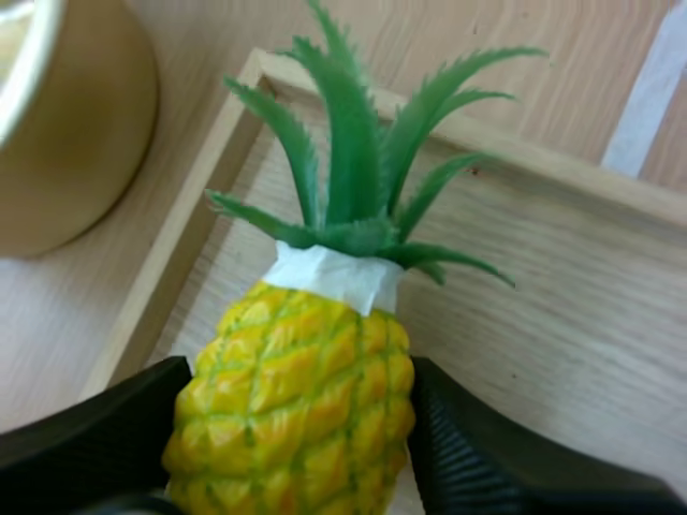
estimated depth of the spot at pixel (263, 428) - 77 millimeters
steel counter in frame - no
pixel of the tray floor - (536, 299)
